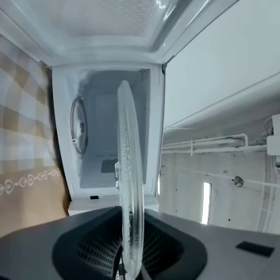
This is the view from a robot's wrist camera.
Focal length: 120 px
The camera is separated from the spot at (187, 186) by 3.81 meters.
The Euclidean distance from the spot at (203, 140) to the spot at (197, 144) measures 0.20 meters.
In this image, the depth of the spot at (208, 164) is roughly 3.11 meters.
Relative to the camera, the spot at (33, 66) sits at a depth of 0.15 meters.
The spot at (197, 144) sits 2.58 meters from the camera.
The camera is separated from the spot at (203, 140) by 2.40 meters.
